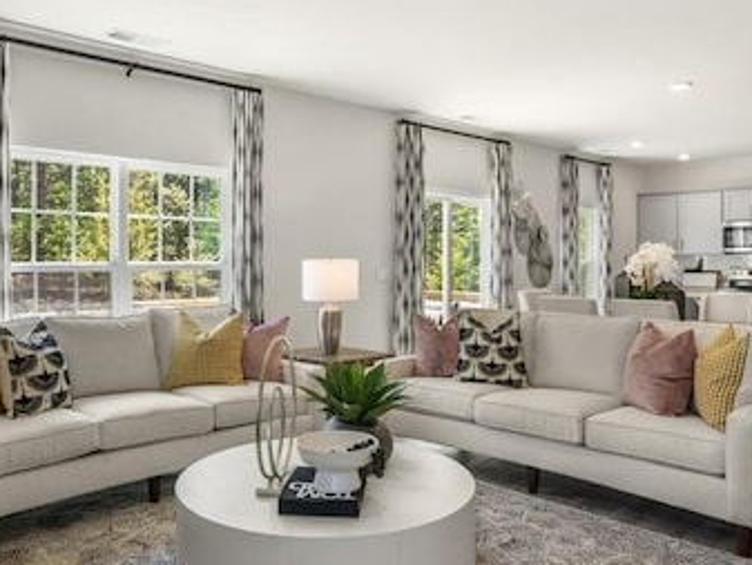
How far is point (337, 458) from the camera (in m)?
2.500
